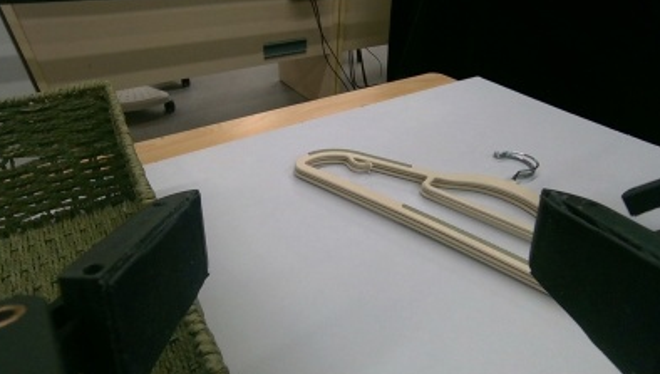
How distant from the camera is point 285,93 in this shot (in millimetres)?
2088

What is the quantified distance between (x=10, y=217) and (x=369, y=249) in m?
0.31

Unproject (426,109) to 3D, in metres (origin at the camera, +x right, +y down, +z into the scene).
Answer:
(0.151, -0.121, 0.570)

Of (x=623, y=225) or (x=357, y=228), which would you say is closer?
(x=623, y=225)

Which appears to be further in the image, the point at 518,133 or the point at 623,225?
the point at 518,133

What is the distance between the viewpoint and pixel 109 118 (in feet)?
1.05

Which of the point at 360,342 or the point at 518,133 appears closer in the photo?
the point at 360,342

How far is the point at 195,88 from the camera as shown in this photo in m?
2.12

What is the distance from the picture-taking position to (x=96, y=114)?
31.3cm

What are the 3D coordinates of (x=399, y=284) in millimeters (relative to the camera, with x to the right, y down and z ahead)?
(56, 79, 296)

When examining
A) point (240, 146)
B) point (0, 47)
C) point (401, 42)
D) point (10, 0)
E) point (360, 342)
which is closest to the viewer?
point (360, 342)

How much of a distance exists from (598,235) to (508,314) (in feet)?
0.78

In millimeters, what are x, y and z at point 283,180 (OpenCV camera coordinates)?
(-51, -8, 406)

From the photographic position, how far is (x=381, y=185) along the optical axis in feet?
1.33

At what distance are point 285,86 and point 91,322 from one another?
222.4 cm

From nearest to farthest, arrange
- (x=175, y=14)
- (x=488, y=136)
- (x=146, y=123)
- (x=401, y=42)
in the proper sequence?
(x=488, y=136) → (x=175, y=14) → (x=401, y=42) → (x=146, y=123)

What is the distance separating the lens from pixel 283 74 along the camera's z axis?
2183 mm

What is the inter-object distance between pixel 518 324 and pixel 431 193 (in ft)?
0.51

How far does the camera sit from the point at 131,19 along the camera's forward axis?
4.012 feet

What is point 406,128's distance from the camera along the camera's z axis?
519mm

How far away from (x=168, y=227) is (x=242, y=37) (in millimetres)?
1546

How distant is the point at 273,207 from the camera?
1.209 feet

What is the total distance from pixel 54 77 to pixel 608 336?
1522 mm
